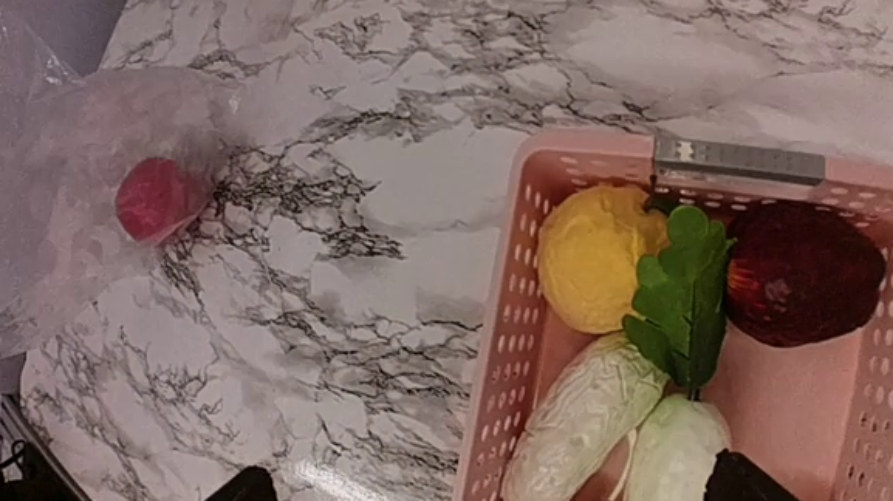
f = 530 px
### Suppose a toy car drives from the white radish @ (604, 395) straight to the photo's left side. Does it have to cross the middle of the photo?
yes

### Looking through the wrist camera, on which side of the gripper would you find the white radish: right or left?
right

